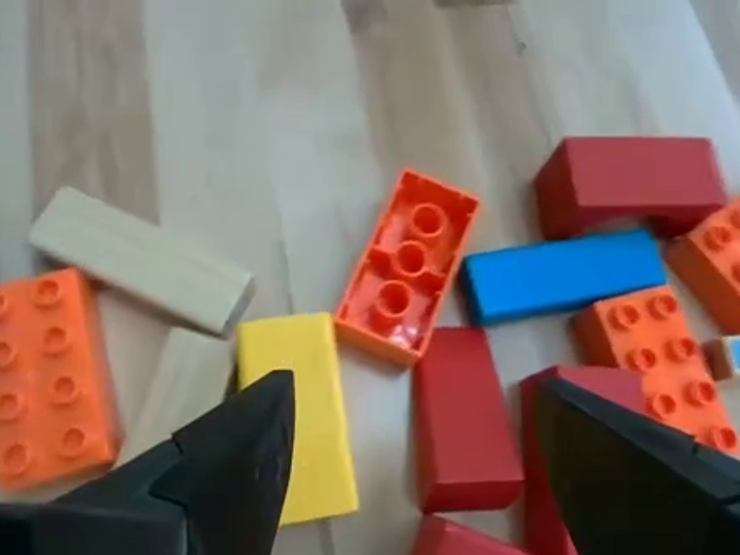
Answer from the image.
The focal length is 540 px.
Check the distance from my fingertips to the yellow block at 285,342. I need it in inches.
Answer: About 2.6 in straight-line.
Check the distance from my fingertips to the red block at 470,475. I need it in inches.
Answer: About 2.7 in straight-line.
Check the distance from my fingertips to the orange brick at 45,377. I need it in inches.
Answer: About 4.8 in straight-line.
